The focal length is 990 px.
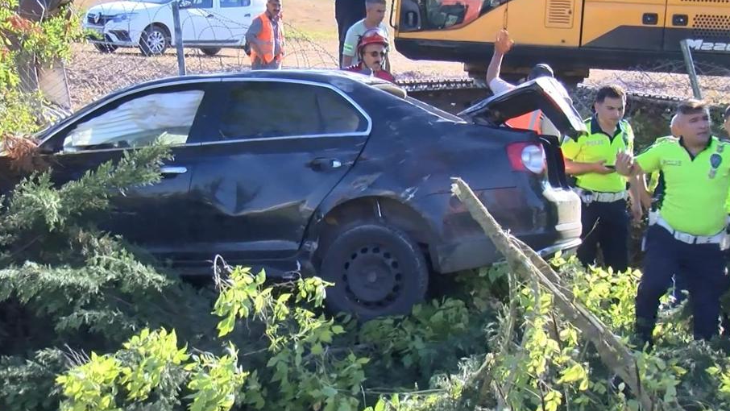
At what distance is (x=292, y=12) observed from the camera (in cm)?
3782

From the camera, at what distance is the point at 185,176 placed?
6086mm

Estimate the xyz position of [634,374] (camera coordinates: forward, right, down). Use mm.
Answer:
(3761, 1020, 639)

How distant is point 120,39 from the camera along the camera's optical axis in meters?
17.4

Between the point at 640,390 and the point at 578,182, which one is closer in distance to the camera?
the point at 640,390

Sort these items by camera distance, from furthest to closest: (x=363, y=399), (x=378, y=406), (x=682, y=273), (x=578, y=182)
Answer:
1. (x=578, y=182)
2. (x=682, y=273)
3. (x=363, y=399)
4. (x=378, y=406)

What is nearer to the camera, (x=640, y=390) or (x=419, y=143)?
(x=640, y=390)

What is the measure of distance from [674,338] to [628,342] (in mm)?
760

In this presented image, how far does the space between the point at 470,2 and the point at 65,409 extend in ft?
28.5

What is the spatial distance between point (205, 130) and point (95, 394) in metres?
2.81

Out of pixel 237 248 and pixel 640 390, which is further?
pixel 237 248

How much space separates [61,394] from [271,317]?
95 cm

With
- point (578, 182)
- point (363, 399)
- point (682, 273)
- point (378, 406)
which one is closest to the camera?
point (378, 406)

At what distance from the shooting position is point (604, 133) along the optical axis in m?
6.91

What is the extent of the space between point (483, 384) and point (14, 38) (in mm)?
3576

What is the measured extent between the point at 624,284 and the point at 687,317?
1.71 ft

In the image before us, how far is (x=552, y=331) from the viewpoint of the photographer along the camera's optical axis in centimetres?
411

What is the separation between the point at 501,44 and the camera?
851 cm

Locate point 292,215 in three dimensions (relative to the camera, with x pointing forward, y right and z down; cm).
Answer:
(597, -44, 6)

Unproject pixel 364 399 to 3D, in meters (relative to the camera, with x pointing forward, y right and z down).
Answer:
(4.53, 0.00, 0.89)

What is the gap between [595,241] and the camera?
712cm

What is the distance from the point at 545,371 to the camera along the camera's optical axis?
3.97 metres

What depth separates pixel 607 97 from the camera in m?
6.82
